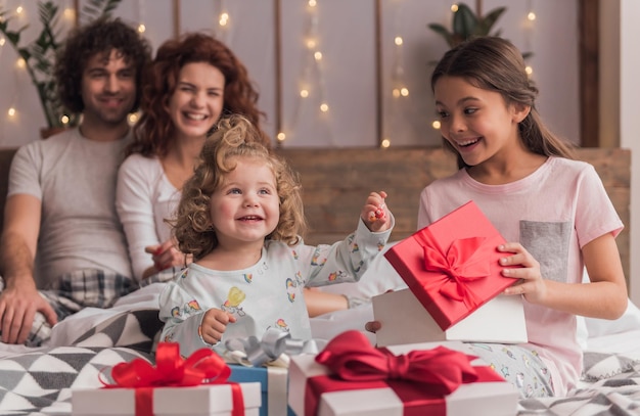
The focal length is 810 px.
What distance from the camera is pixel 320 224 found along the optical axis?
2.90 meters

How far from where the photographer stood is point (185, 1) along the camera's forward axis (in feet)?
11.0

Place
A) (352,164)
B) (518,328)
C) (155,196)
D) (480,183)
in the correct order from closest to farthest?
1. (518,328)
2. (480,183)
3. (155,196)
4. (352,164)

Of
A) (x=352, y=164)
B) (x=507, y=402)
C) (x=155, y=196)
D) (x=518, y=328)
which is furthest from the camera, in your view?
(x=352, y=164)

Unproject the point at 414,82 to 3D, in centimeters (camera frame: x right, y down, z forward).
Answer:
(39, -52, 333)

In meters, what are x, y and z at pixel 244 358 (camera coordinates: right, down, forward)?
(-0.11, 0.22, 1.17)

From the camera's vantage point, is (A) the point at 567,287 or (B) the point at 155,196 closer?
(A) the point at 567,287

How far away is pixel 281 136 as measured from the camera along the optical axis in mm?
3359

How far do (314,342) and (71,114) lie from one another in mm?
2279

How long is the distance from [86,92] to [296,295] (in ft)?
4.22

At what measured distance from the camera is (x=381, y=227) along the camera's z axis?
150cm

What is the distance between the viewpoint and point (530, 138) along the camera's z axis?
67.0 inches

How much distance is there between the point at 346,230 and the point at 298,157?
1.03ft

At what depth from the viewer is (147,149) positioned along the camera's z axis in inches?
94.9

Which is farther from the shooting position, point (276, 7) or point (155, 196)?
point (276, 7)

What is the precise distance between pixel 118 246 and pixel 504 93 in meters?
1.29

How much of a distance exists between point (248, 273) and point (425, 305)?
358mm

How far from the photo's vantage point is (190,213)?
60.9 inches

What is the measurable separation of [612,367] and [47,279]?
5.40 feet

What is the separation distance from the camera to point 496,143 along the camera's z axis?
1612mm

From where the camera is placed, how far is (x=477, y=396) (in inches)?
38.9

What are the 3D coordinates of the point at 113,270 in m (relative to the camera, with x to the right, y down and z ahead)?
(-0.60, 0.18, 2.34)

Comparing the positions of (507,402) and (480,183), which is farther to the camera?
(480,183)
